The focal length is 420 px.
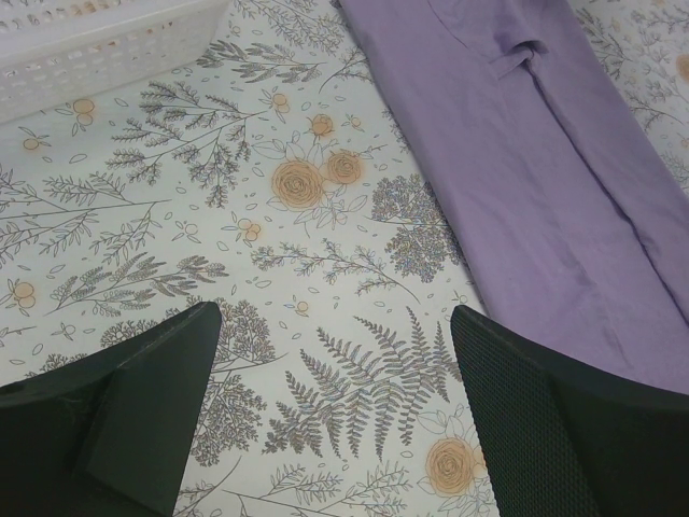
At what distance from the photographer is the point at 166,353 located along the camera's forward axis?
0.106 m

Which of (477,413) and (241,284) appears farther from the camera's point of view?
(241,284)

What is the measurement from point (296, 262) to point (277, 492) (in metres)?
0.154

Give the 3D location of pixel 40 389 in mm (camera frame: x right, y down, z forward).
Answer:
(-52, 22, 73)

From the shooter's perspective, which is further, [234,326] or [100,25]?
[234,326]

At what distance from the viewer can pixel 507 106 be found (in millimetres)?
390

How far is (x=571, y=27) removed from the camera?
42.9 cm

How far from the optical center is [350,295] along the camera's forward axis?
0.314 m

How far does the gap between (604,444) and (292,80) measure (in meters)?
0.335

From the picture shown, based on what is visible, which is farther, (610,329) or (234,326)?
(610,329)

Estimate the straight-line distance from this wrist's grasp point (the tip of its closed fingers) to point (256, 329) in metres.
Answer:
0.153

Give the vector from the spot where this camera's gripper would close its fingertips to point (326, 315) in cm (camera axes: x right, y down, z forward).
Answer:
(-0.5, 2.0, 15.6)

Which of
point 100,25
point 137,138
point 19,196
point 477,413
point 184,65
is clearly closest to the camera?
point 477,413

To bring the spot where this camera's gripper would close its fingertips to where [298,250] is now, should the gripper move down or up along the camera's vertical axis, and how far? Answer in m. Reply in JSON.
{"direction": "up", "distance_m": 0.027}

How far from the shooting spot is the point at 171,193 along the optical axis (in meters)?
0.294

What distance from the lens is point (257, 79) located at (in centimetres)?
33.1

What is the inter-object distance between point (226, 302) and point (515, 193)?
0.261 m

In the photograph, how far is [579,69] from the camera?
0.421 meters

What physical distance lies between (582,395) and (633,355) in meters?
0.379

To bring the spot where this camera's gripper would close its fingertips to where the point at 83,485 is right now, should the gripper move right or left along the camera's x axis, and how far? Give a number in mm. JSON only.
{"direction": "left", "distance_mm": 42}

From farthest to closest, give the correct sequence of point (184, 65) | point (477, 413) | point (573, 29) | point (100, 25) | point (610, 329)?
point (573, 29) > point (610, 329) > point (184, 65) > point (100, 25) > point (477, 413)

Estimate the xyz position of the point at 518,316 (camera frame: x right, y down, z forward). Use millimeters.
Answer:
(149, 44, 345)

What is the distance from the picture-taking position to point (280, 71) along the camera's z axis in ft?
1.109

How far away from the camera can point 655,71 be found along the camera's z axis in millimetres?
467

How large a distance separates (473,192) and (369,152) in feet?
0.306

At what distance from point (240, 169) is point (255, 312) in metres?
0.106

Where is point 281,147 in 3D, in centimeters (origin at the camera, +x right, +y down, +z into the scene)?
(-4.2, -8.8, 32.4)
